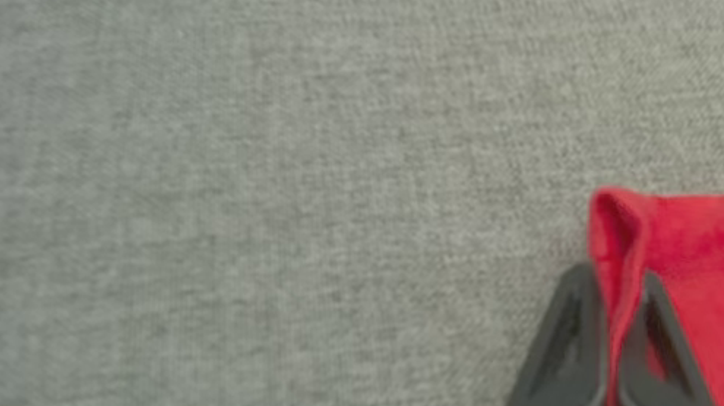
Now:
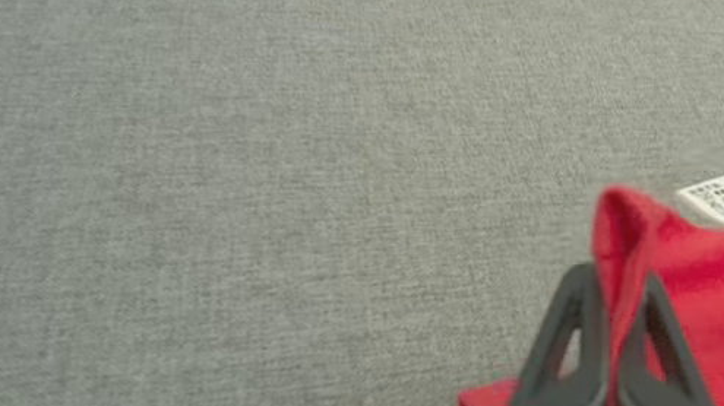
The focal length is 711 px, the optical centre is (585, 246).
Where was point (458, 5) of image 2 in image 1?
out of view
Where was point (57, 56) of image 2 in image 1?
out of view
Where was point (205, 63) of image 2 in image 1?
[139, 115]
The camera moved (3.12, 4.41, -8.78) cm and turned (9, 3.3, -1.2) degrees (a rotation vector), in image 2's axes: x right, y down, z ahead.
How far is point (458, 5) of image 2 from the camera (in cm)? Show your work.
Match in image 1: out of view, so can't triangulate
Estimated depth ≈ 22.7 cm
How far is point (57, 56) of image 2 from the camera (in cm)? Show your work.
Match in image 1: out of view, so can't triangulate
Estimated depth ≈ 17.9 cm
